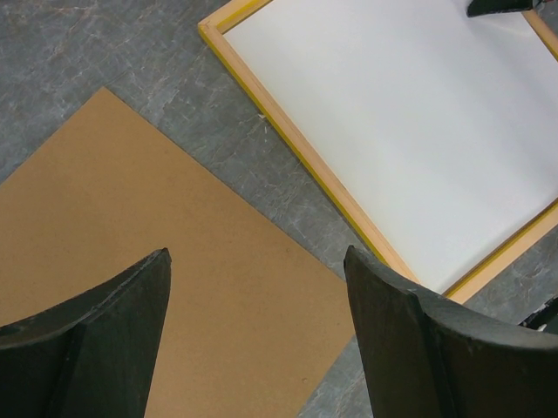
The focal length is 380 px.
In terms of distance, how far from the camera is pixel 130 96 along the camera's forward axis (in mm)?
441

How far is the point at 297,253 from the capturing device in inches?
16.85

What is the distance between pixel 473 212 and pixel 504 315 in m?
0.12

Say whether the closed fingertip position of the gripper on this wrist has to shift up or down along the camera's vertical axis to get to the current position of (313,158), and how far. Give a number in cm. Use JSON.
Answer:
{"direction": "up", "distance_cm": 7.6}

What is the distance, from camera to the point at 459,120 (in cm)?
46.2

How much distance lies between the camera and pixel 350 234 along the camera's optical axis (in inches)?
17.33

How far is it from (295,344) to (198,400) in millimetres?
118

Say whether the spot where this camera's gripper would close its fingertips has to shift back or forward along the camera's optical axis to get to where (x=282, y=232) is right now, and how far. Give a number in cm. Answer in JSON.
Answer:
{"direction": "forward", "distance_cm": 28.1}

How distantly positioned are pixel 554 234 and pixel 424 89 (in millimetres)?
231

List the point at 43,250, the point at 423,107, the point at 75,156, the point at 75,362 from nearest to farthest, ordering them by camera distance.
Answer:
the point at 75,362 < the point at 43,250 < the point at 75,156 < the point at 423,107

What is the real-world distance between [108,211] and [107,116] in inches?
4.48

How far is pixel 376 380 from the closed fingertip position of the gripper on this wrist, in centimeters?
6.1

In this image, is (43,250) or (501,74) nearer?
(43,250)

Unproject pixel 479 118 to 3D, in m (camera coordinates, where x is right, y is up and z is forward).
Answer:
(0.240, 0.109, 0.463)

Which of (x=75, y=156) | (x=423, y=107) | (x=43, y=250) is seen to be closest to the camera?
(x=43, y=250)

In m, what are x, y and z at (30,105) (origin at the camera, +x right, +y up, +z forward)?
(-0.295, 0.122, 0.431)

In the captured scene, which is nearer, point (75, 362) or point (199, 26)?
point (75, 362)

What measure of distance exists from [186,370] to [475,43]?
516 millimetres

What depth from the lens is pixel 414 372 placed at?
0.09 m

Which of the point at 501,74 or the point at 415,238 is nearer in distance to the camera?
the point at 415,238

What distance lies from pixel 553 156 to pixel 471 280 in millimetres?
186

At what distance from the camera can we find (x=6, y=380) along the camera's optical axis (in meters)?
0.05

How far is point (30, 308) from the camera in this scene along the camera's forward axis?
1.259 feet

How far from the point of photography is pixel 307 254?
1.407 feet

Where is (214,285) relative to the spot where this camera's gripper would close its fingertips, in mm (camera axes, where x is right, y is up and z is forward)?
(-63, -65, 263)

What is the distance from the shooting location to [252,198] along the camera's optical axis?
436 millimetres

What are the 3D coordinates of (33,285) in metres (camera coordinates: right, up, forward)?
(-0.262, -0.081, 0.388)
